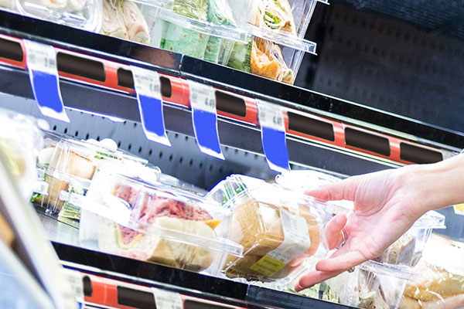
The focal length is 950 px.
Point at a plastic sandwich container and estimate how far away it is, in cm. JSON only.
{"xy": [155, 223], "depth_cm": 96.1}
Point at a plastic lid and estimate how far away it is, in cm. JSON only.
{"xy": [153, 207], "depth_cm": 97.3}
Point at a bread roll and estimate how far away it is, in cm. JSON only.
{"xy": [160, 243], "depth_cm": 96.1}
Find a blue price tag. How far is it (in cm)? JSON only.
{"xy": [45, 79], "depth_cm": 99.7}
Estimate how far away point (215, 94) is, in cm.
108.5
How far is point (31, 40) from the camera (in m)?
1.01
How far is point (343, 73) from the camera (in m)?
1.44
